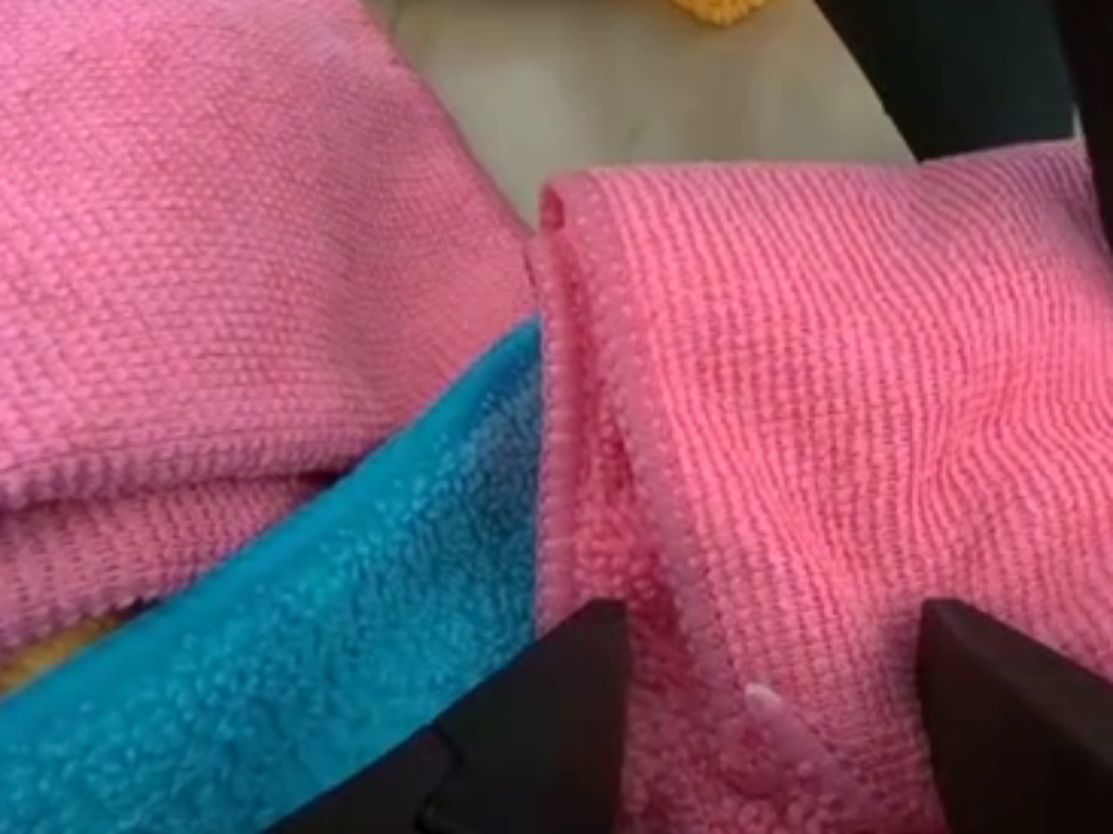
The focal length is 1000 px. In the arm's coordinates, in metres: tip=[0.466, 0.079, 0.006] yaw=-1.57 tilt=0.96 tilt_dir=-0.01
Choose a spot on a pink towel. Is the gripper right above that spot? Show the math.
Pink towel: at (749, 674)
Spot straight below the gripper: (788, 639)
Offset right in the picture ≈ -0.005 m
Offset up in the picture ≈ -0.006 m
Picture right, in the arm's axes = (cos(yaw), sin(yaw)) = (cos(-1.57), sin(-1.57)) = (0.001, -1.000)
Picture up, in the arm's axes = (-sin(yaw), cos(yaw)) = (1.000, 0.001)
Move = offset right · picture right + offset up · picture up = -0.005 · (0.001, -1.000) + (-0.006) · (1.000, 0.001) = (-0.006, 0.005) m
Goal = tip + move = (0.466, 0.079) + (-0.006, 0.005) = (0.460, 0.084) m
Distance to move = √((-0.006)² + 0.005²) = 0.008 m
Lined up (within 0.02 m)? 0.008 < 0.02, so yes
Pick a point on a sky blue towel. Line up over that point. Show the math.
Sky blue towel: at (308, 710)
Spot straight below the gripper: (788, 639)
Offset right in the picture ≈ -0.049 m
Offset up in the picture ≈ -0.011 m
Picture right, in the arm's axes = (cos(yaw), sin(yaw)) = (cos(-1.57), sin(-1.57)) = (0.001, -1.000)
Picture up, in the arm's axes = (-sin(yaw), cos(yaw)) = (1.000, 0.001)
Move = offset right · picture right + offset up · picture up = -0.049 · (0.001, -1.000) + (-0.011) · (1.000, 0.001) = (-0.011, 0.049) m
Goal = tip + move = (0.466, 0.079) + (-0.011, 0.049) = (0.455, 0.128) m
Distance to move = √((-0.011)² + 0.049²) = 0.050 m
Already lined up (within 0.02 m)? 0.050 ≥ 0.02, so no
